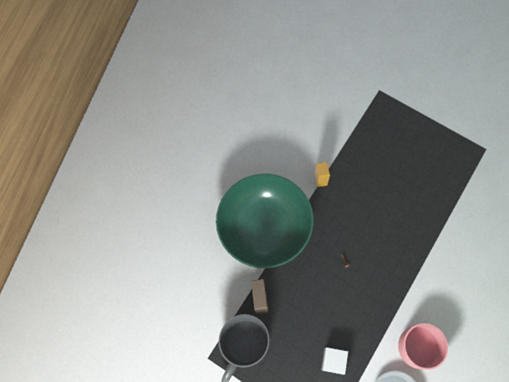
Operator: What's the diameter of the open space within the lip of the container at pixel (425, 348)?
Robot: ~2.4 in
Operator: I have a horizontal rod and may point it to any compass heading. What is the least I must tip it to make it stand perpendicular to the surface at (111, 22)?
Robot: ~0 degrees
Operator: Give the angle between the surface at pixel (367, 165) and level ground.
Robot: ~0 degrees
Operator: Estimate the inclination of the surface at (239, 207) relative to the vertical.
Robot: ~51 degrees
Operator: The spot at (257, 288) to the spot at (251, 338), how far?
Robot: ~4.2 in
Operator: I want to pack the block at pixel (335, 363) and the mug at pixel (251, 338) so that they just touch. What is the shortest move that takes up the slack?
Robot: ~3.3 in
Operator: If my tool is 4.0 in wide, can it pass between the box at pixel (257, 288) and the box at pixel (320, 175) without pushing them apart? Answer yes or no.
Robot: Yes
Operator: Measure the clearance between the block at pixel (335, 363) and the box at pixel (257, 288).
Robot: ~4.0 in
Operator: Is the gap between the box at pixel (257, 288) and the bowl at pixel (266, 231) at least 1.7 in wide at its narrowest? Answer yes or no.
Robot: No
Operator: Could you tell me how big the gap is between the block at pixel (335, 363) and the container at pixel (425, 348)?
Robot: ~3.2 in
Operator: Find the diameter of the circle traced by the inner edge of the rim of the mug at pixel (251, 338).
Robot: ~2.7 in
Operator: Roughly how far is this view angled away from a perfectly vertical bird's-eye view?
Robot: ~17 degrees
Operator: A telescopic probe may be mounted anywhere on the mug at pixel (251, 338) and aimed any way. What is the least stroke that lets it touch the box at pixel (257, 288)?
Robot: ~0.3 in
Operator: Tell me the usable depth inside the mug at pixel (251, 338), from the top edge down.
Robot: ~2.4 in
